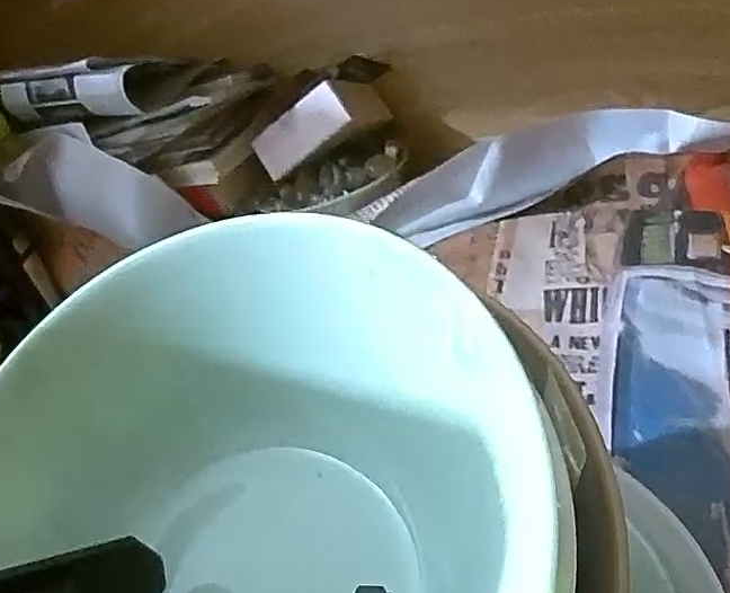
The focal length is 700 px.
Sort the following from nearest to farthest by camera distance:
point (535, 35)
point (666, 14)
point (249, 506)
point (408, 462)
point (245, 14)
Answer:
point (408, 462), point (249, 506), point (666, 14), point (535, 35), point (245, 14)

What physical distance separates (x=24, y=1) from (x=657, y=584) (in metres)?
0.660

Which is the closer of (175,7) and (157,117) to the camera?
(157,117)

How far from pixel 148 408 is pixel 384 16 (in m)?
0.380

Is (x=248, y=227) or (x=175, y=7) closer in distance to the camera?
(x=248, y=227)

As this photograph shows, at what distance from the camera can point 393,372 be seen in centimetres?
13.9

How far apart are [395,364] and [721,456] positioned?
0.503 feet

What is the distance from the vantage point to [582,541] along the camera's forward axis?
9.3cm

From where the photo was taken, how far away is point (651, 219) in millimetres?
386

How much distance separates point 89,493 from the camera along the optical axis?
0.536ft

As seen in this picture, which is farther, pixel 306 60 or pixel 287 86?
pixel 306 60

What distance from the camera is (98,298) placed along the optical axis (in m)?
0.160

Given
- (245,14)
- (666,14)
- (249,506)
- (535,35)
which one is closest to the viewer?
(249,506)

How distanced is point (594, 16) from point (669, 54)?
55 mm

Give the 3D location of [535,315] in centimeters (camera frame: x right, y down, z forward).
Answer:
(8.4, 0.8, 33.9)

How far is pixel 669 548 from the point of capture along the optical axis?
6.50 inches

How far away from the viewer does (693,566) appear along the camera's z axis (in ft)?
0.518

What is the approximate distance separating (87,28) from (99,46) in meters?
0.021

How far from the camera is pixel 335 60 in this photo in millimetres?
498

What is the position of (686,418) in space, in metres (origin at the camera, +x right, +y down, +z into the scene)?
(0.124, 0.045, 0.246)

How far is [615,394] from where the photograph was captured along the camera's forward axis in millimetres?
272

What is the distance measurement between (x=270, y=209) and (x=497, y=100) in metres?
0.171

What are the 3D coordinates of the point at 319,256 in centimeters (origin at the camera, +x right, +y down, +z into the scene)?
(-0.9, -0.8, 14.3)
